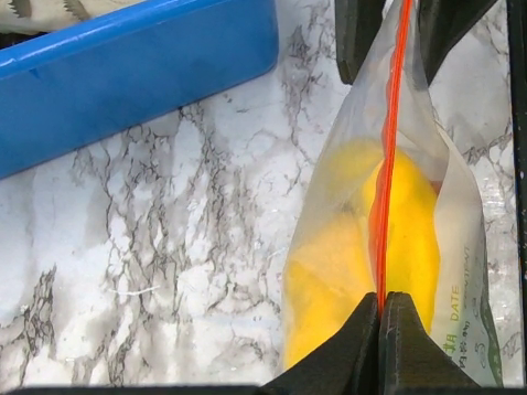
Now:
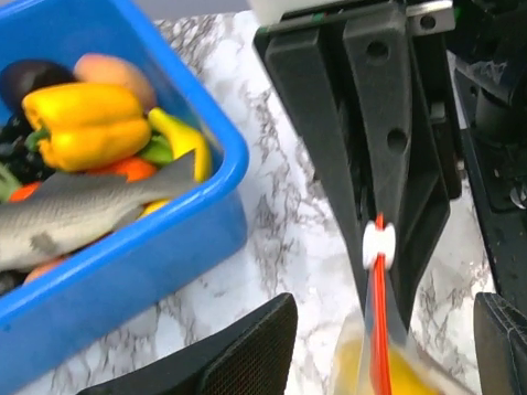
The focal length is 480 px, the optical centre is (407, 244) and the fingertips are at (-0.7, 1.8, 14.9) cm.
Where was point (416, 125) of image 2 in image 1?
out of view
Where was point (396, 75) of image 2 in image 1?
out of view
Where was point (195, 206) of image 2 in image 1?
out of view
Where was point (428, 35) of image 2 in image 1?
out of view
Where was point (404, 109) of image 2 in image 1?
out of view
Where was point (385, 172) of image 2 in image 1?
out of view
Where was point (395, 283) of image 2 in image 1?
[424, 31]
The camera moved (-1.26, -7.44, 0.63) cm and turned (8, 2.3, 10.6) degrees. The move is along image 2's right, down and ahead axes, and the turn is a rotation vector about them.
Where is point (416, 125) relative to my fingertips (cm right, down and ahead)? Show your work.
Same point in image 1: out of view, so can't triangulate
Depth ≈ 19.8 cm
Right of the camera = (x - centre x) * depth / focal length = (416 - 407) * 19.8 / 480 = 0.4 cm
Down from the camera = (y - centre y) * depth / focal length = (125 - 244) * 19.8 / 480 = -4.9 cm
From the fingertips = (right, down, depth) - fingertips = (0.4, -4.9, 19.8) - (-0.7, 1.8, 14.9) = (1.1, -6.7, 4.9) cm
Between the fingers? no
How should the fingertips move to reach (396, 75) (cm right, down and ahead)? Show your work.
Same point in image 1: out of view, so can't triangulate
Depth ≈ 17.2 cm
Right of the camera = (x - centre x) * depth / focal length = (396 - 407) * 17.2 / 480 = -0.4 cm
Down from the camera = (y - centre y) * depth / focal length = (75 - 244) * 17.2 / 480 = -6.1 cm
From the fingertips = (right, down, depth) - fingertips = (-0.4, -6.1, 17.2) - (-0.7, 1.8, 14.9) = (0.3, -7.9, 2.3) cm
Between the fingers? no
